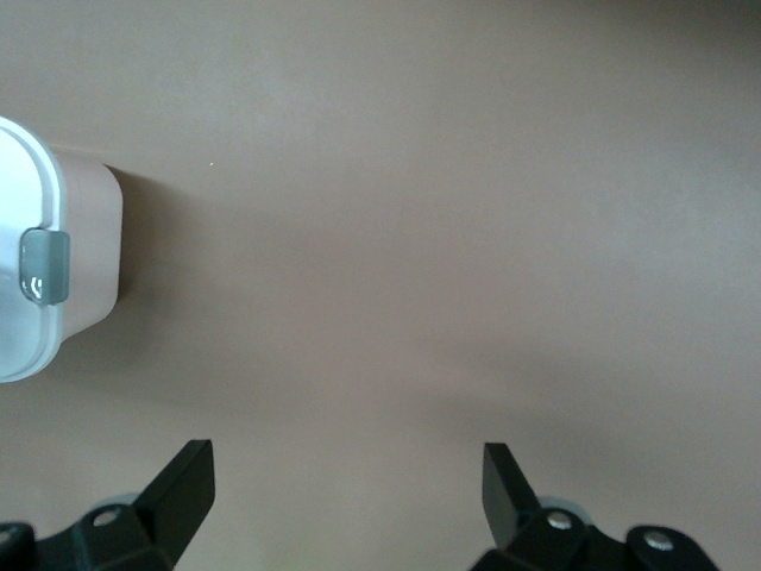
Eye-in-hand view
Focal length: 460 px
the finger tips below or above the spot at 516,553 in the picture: above
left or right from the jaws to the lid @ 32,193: left
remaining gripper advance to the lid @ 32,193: 23.5cm
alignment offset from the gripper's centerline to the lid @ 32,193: left 28.1cm, then up 11.2cm
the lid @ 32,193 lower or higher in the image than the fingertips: higher
